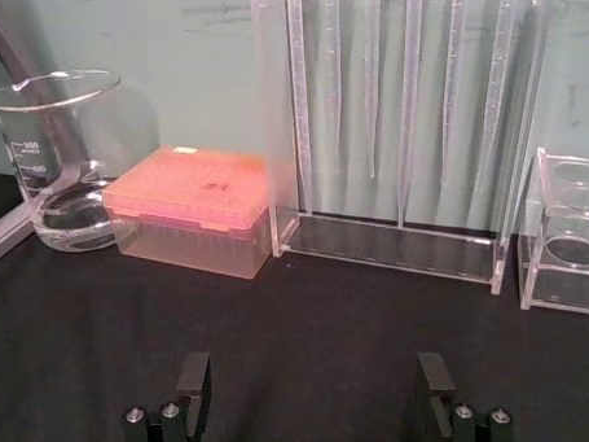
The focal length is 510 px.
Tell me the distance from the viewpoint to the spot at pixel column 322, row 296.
It's roughly 13.0 inches from the lens.
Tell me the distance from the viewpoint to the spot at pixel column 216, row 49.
It's roughly 14.8 inches from the lens.
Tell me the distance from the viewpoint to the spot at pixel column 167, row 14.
It's roughly 14.7 inches from the lens.
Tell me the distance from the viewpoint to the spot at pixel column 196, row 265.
It's roughly 14.2 inches from the lens.
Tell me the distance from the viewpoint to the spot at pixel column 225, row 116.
It's roughly 15.8 inches from the lens.
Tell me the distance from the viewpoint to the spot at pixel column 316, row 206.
It's roughly 16.2 inches from the lens.
